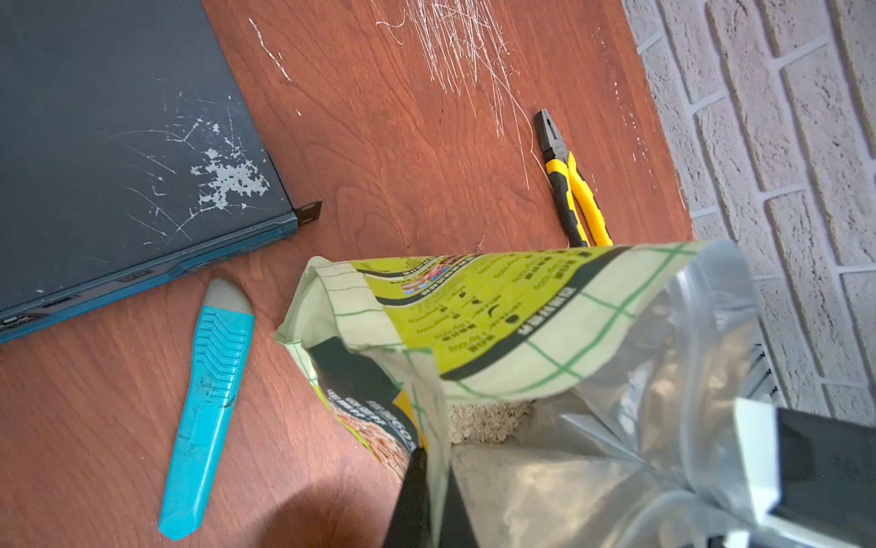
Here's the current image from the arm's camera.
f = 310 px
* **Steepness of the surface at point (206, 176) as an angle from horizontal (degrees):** 2
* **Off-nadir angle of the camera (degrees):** 25
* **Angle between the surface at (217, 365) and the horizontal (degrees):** 4
